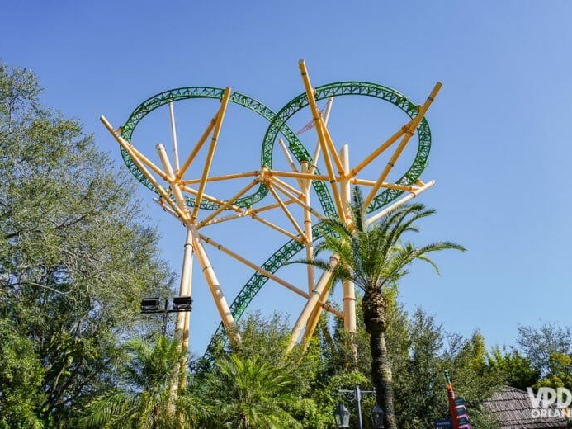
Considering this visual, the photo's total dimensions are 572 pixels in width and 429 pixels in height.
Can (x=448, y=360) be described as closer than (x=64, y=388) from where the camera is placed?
Yes

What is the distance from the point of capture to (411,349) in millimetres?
16440

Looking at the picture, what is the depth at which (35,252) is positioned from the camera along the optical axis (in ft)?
47.4

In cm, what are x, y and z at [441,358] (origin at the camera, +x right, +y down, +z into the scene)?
(467, 433, 1614)

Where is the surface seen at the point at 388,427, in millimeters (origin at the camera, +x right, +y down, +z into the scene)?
(2108, 4394, 11028)

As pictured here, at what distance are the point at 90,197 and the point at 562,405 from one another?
18964 mm

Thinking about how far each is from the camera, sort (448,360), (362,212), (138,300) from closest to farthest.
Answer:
(362,212)
(448,360)
(138,300)

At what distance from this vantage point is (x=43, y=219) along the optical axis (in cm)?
1480

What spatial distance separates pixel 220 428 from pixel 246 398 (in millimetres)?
924

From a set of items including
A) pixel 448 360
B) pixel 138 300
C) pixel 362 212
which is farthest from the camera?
pixel 138 300

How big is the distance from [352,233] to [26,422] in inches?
486

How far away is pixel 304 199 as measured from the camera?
72.7 feet

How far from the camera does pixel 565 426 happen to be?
19.6 meters

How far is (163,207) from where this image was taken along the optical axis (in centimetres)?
2300

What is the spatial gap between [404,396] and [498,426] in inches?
129

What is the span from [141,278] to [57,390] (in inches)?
230

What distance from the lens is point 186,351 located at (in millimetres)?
14310

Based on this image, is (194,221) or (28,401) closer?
(28,401)

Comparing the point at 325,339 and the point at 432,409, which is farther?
the point at 325,339

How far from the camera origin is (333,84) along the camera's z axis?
18795mm

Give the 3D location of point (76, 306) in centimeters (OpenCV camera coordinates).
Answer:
(-743, 326, 1879)

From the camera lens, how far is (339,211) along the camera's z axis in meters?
17.7

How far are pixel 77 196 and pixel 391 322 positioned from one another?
35.5 ft
